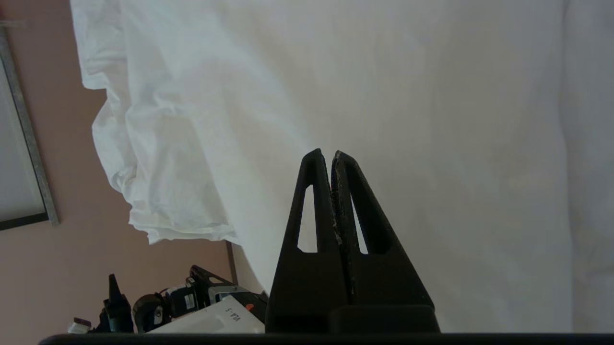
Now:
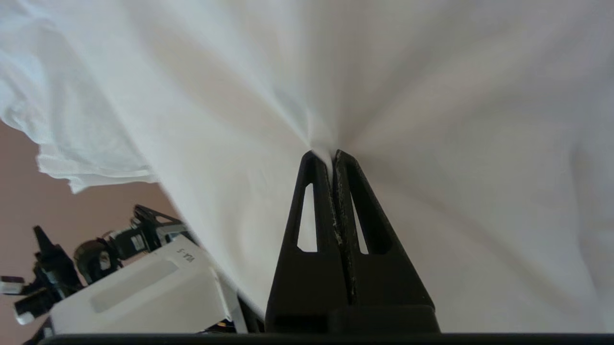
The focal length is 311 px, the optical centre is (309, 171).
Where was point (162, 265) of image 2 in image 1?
[210, 322]
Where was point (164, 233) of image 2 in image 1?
[215, 292]
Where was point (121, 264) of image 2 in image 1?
[171, 320]
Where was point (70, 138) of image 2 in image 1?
[161, 195]
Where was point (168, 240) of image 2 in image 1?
[217, 300]
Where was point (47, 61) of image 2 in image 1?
[160, 137]
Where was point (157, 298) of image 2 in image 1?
out of view
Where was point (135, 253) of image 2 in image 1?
[185, 312]
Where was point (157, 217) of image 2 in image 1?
[210, 278]
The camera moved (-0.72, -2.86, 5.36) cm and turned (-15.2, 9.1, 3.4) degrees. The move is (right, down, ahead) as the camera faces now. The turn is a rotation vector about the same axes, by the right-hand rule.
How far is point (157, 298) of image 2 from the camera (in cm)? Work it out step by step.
Match in image 1: out of view, so can't triangulate
Depth by eye: about 50.4 cm
